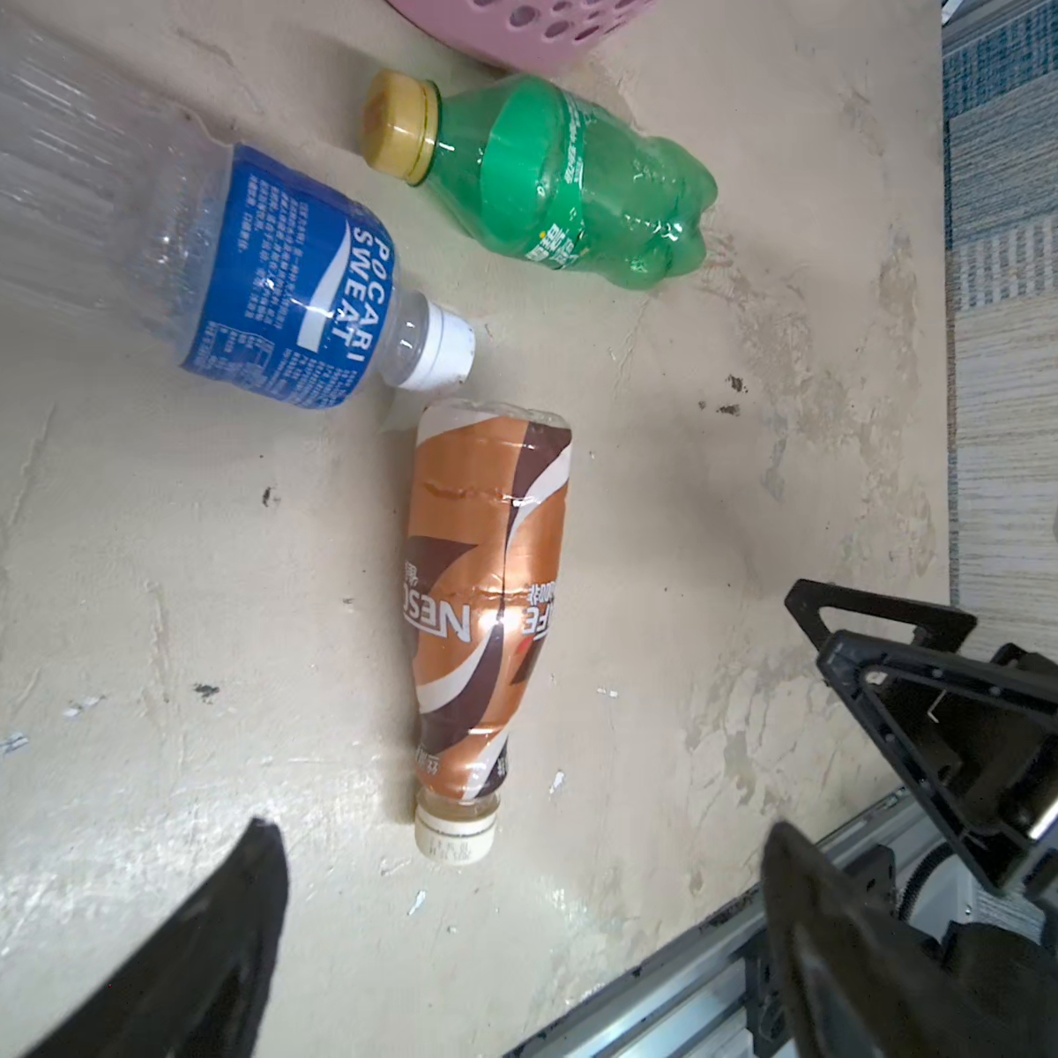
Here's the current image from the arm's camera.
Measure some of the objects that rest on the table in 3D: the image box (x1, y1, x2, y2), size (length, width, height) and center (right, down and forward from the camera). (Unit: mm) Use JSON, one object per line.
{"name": "clear plastic bottle", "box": [403, 399, 572, 865], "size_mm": [155, 44, 64], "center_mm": [-26, 38, 223]}
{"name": "green plastic bottle", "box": [361, 71, 717, 289], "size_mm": [149, 52, 61], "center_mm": [3, -128, 244]}

